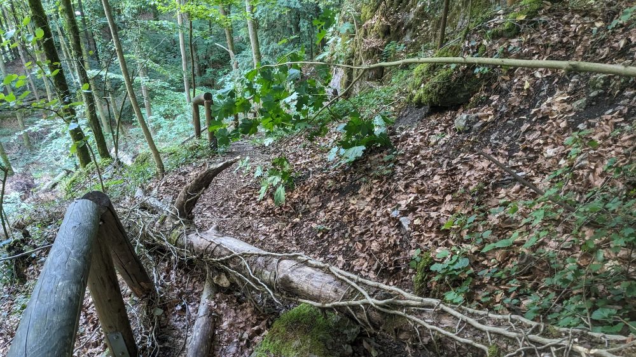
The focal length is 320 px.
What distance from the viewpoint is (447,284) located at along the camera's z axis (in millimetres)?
2703

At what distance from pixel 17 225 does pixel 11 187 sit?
9.41 m

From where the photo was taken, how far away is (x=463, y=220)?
10.3 ft

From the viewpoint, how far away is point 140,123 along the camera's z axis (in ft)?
25.1

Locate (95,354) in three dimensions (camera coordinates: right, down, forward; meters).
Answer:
(-2.50, 1.98, 3.59)

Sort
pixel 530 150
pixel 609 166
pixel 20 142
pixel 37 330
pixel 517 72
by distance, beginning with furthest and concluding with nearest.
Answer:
pixel 20 142 → pixel 517 72 → pixel 530 150 → pixel 609 166 → pixel 37 330

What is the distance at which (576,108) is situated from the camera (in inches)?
138

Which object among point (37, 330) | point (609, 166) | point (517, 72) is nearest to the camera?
point (37, 330)

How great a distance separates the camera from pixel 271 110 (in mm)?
4238

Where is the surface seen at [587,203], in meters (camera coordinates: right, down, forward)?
(2.05, 0.19, 2.44)

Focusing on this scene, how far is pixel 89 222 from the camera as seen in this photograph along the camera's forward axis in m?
2.49

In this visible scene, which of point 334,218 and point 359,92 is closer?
point 334,218

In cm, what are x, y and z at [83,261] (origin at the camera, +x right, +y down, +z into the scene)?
(-146, 52, 200)

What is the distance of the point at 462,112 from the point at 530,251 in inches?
106

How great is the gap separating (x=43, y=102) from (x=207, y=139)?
614cm

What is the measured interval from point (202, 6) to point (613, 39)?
987 cm

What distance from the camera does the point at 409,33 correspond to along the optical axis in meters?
7.49

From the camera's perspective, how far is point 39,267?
594cm

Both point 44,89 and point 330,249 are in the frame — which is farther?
point 44,89

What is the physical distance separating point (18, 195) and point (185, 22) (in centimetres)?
1028

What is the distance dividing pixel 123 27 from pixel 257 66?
16.6 metres

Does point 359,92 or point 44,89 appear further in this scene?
point 44,89

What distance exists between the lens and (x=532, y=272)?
7.89 feet
